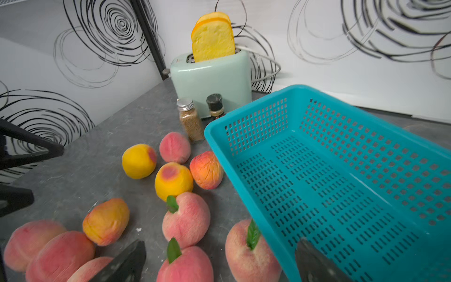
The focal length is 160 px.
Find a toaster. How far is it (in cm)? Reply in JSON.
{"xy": [221, 75], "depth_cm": 42.0}
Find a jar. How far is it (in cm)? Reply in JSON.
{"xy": [188, 115], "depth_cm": 39.6}
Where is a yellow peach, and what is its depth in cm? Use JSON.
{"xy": [105, 222], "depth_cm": 27.5}
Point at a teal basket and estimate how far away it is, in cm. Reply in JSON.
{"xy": [336, 179], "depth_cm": 31.2}
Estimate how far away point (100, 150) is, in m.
0.503
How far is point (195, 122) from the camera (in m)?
0.408
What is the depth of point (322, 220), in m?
0.268
